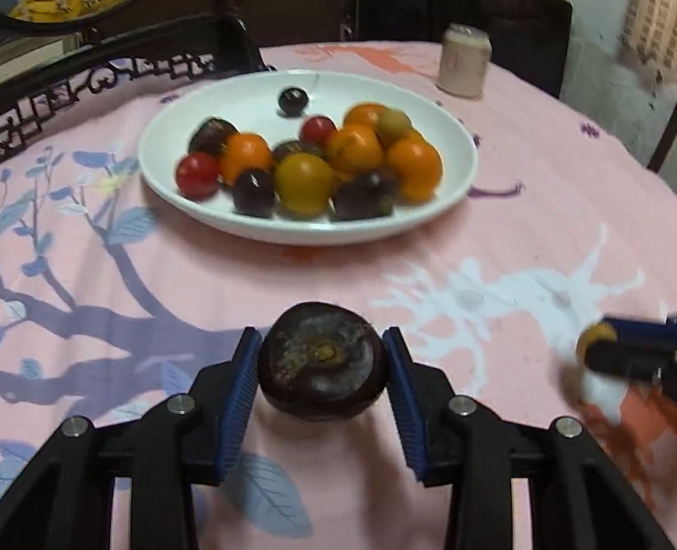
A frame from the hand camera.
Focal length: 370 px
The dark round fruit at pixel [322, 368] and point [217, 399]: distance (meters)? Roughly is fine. Close to 0.03 meters.
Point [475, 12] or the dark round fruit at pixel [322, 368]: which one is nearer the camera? That's the dark round fruit at pixel [322, 368].
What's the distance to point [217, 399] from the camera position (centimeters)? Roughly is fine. The camera is 8 centimeters from point [217, 399].
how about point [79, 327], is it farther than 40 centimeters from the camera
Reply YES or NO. NO.
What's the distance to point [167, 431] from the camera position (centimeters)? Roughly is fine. Somewhere near 7 centimeters.
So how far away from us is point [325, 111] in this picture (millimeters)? Depth: 328 millimeters.
